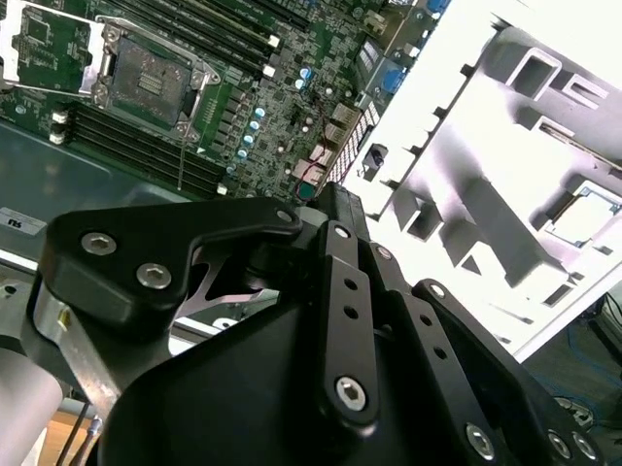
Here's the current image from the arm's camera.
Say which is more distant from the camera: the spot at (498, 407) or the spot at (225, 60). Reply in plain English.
Of the spot at (498, 407) and the spot at (225, 60), the one farther from the camera is the spot at (225, 60).
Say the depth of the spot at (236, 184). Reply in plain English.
The picture puts the spot at (236, 184) at a depth of 0.364 m.
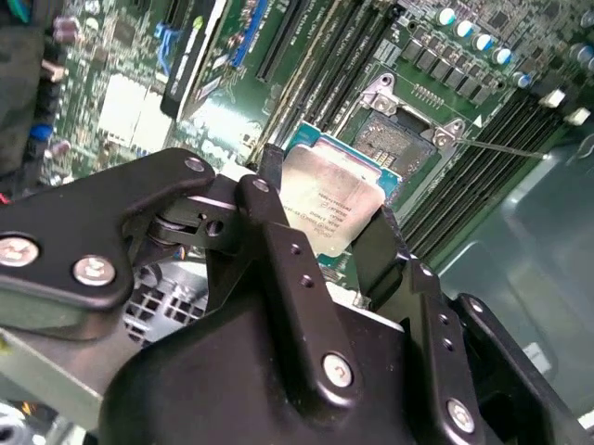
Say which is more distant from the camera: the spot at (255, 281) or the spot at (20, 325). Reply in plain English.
Of the spot at (255, 281) and the spot at (20, 325), the one farther from the camera is the spot at (255, 281).
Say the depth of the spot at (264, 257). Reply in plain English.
The picture puts the spot at (264, 257) at a depth of 0.086 m.
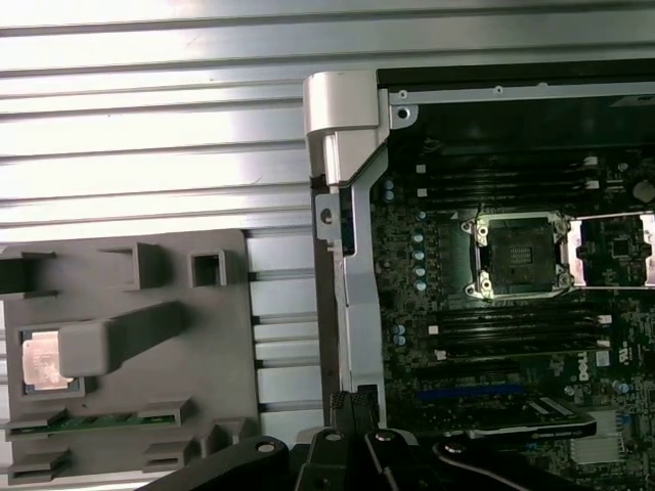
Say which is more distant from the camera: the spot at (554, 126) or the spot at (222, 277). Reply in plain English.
Of the spot at (554, 126) and the spot at (222, 277), the one farther from the camera is the spot at (222, 277).
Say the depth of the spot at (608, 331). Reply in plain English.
The picture puts the spot at (608, 331) at a depth of 0.351 m.
